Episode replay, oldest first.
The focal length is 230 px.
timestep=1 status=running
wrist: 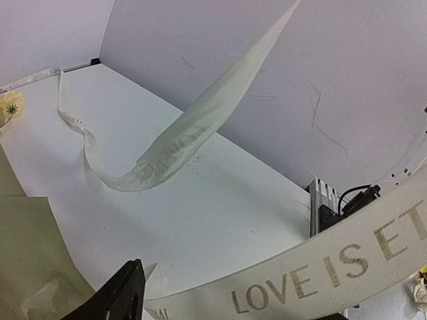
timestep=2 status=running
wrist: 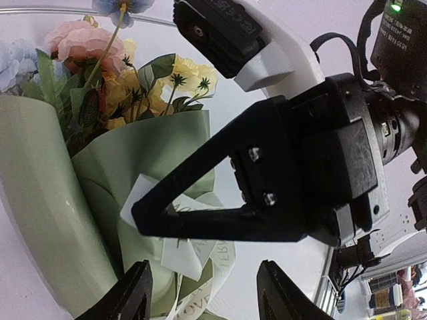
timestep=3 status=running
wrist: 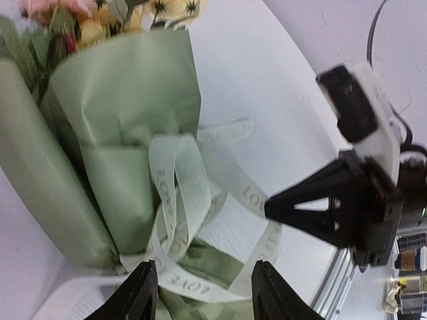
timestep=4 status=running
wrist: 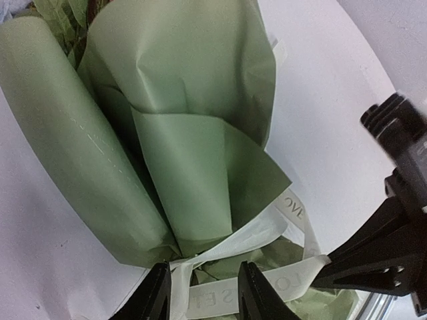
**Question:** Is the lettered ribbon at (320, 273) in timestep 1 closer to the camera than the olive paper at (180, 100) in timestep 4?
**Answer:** yes

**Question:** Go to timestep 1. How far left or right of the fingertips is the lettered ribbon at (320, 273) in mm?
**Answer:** right 30 mm

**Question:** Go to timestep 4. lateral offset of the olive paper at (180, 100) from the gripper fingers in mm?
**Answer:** left 14 mm

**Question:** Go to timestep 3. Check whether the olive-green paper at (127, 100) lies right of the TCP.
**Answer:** no

